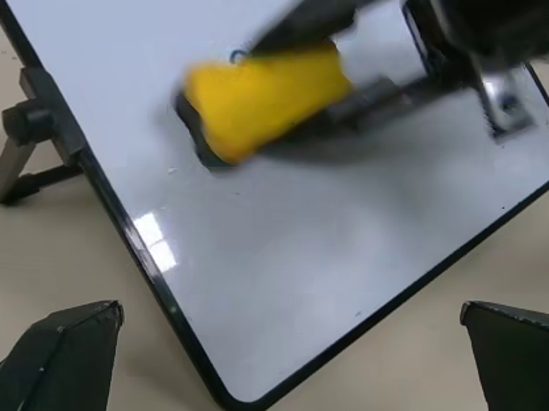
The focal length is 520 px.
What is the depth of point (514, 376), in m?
0.087
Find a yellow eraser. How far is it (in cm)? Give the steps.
Location: (250, 101)
Edges: (244, 58), (288, 130)
Span in pixels = √((288 − 244)² + (130 − 58)²) = 84 px
Actual span ≈ 3.1 cm
Depth = focal length × actual span / span in pixels = 520 × 3.1 / 84 = 19.2 cm
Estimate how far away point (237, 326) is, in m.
0.188
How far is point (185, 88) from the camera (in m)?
0.190
